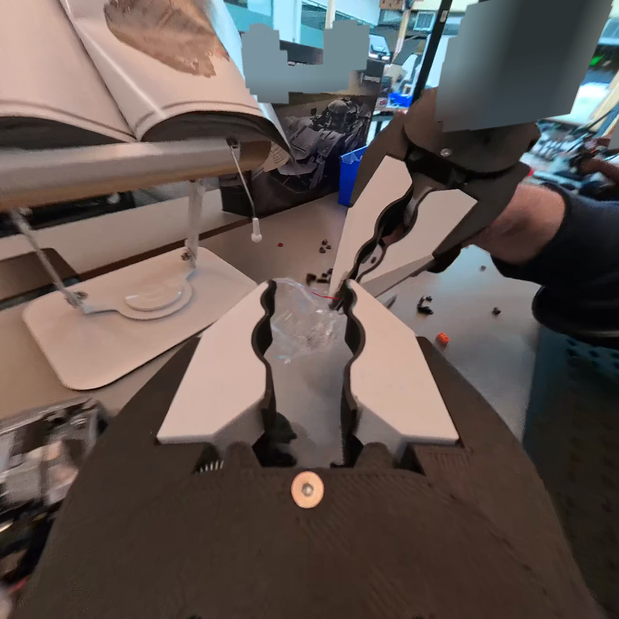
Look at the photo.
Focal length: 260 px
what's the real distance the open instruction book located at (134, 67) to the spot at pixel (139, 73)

roughly 0.5cm

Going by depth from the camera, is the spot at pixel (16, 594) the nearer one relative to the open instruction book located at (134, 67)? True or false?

true

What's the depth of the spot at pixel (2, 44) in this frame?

roughly 14.4cm

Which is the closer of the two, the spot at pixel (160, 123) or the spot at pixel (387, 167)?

the spot at pixel (387, 167)

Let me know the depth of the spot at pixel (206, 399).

roughly 7.1cm

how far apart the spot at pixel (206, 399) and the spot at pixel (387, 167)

roughly 16.7cm

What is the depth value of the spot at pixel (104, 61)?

roughly 18.3cm

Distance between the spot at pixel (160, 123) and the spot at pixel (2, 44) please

roughly 7.8cm

